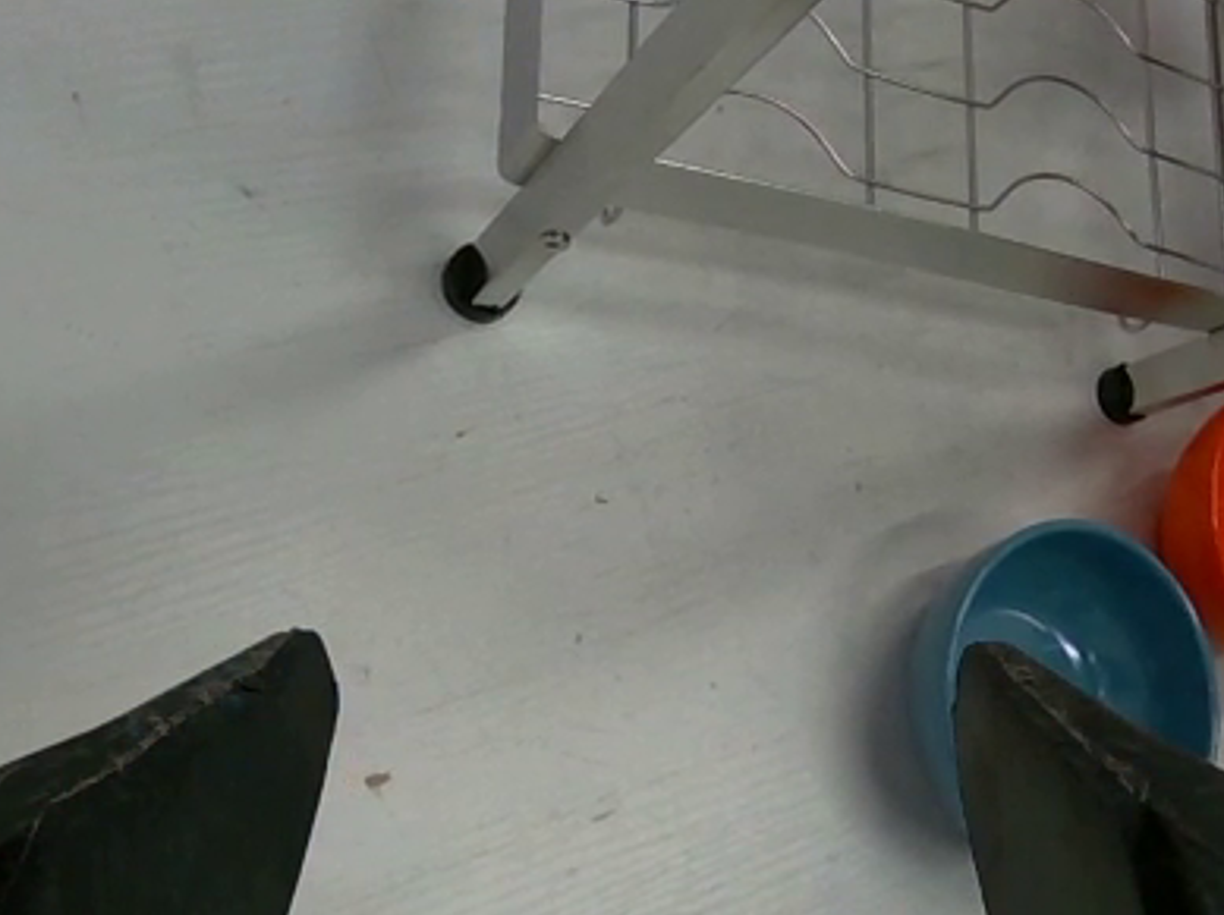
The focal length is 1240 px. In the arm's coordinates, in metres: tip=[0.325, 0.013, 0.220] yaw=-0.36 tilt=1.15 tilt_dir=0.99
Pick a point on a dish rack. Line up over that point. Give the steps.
Dish rack: pixel (932, 17)
Going straight down, the gripper lands at: (323, 740)
Offset right in the picture ≈ 0.206 m
Offset up in the picture ≈ 0.277 m
Picture right, in the arm's axes = (cos(yaw), sin(yaw)) = (cos(-0.36), sin(-0.36)) = (0.936, -0.352)
Picture up, in the arm's axes = (-sin(yaw), cos(yaw)) = (0.352, 0.936)
Move = offset right · picture right + offset up · picture up = 0.206 · (0.936, -0.352) + 0.277 · (0.352, 0.936) = (0.290, 0.187) m
Goal = tip + move = (0.325, 0.013) + (0.290, 0.187) = (0.615, 0.200) m
Distance to move = √(0.290² + 0.187²) = 0.345 m
Lined up before the move (within 0.02 m)? 0.345 ≥ 0.02, so no
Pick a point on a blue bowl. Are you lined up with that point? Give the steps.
Blue bowl: pixel (1071, 595)
Going straight down, the gripper lands at: (323, 740)
Offset right in the picture ≈ 0.248 m
Offset up in the picture ≈ 0.056 m
Picture right, in the arm's axes = (cos(yaw), sin(yaw)) = (cos(-0.36), sin(-0.36)) = (0.936, -0.352)
Picture up, in the arm's axes = (-sin(yaw), cos(yaw)) = (0.352, 0.936)
Move = offset right · picture right + offset up · picture up = 0.248 · (0.936, -0.352) + 0.056 · (0.352, 0.936) = (0.252, -0.035) m
Goal = tip + move = (0.325, 0.013) + (0.252, -0.035) = (0.577, -0.022) m
Distance to move = √(0.252² + (-0.035)²) = 0.254 m
Lined up (within 0.02 m)? 0.254 ≥ 0.02, so no
